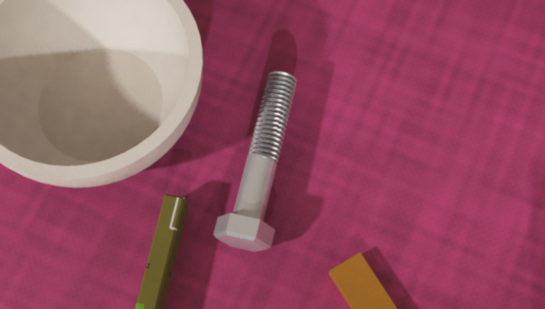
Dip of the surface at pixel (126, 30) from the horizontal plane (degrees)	55
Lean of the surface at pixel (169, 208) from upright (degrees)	90
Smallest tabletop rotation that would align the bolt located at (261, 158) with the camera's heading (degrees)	14
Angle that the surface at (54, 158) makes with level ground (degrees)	52
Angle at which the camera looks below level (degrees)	69
